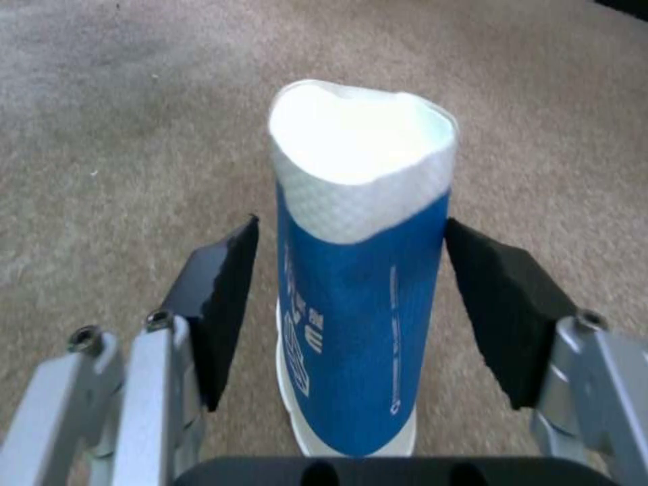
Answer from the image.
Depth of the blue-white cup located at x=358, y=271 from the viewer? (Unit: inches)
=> 4.6in
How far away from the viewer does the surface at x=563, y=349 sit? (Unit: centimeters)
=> 7.8cm
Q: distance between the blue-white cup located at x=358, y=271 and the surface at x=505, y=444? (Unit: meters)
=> 0.146m
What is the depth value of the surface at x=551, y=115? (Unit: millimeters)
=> 413mm
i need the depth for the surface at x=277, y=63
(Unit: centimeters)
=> 40.3cm
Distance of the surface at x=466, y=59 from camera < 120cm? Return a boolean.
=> true
